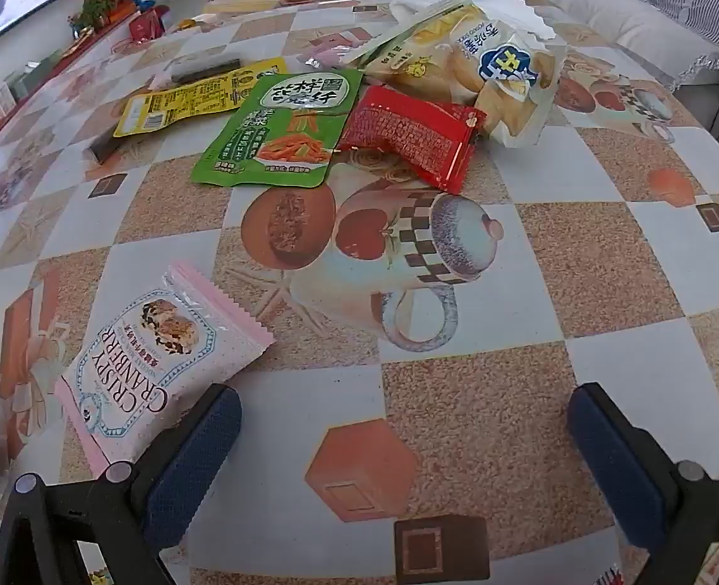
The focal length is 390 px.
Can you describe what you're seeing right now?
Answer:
I see a table with a checked, patterned cloth, several colourful snack packets spread across it, and my two gripper fingers at the bottom of the view.
Depth-wise, the red packet near (x=412, y=138) or the green packet near (x=280, y=131): which comes first? Return JSON.
Answer:
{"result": "red packet"}
Point (x=525, y=323) or point (x=262, y=233): which one is farther away from the camera? Return JSON.
Answer:
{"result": "point (x=262, y=233)"}
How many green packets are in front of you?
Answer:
There is one green packet.
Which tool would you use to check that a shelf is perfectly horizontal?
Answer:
A spirit level
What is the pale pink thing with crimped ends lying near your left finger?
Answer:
It's a small snack packet labelled Crispy Cranberry.
The pink cranberry crisp packet near (x=154, y=359) further away than the yellow packet near (x=191, y=98)? Return JSON.
Answer:
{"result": false}
In terms of distance to the camera, which is greater: point (x=415, y=411) or point (x=687, y=535)? Return JSON.
Answer:
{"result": "point (x=415, y=411)"}
